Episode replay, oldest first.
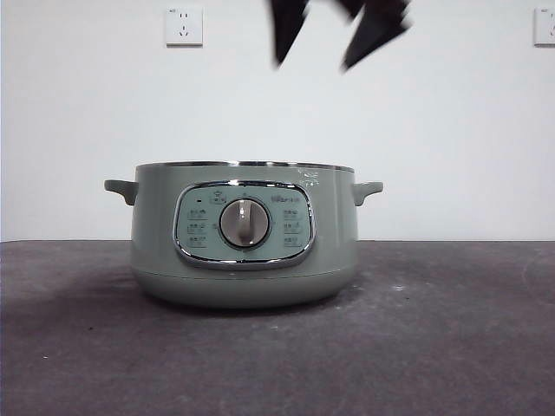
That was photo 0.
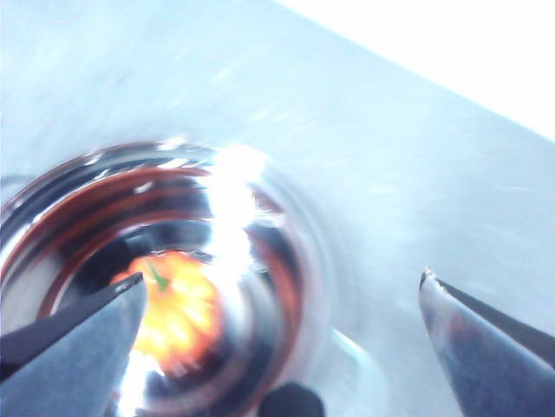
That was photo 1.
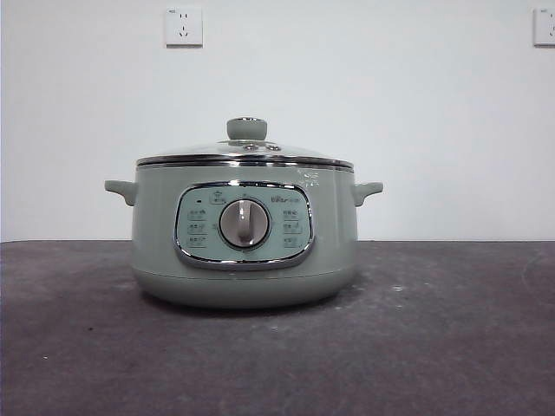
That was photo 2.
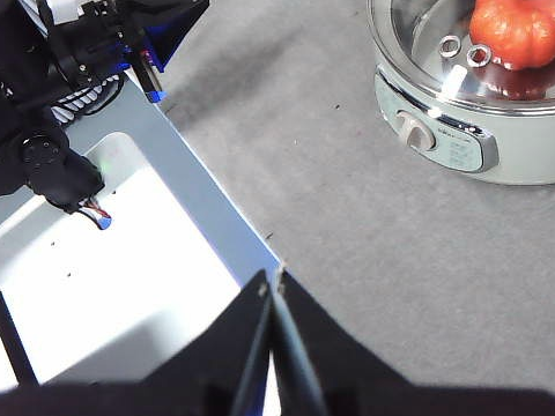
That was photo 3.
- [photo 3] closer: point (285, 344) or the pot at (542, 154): point (285, 344)
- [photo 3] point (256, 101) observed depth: 59 cm
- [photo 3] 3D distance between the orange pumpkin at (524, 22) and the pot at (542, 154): 11 cm
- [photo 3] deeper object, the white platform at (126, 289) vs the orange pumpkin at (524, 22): the white platform
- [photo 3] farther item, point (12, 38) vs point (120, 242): point (120, 242)
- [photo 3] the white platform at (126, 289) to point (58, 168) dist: 14 cm
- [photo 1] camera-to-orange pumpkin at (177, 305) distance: 27 cm
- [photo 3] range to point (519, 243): 45 cm
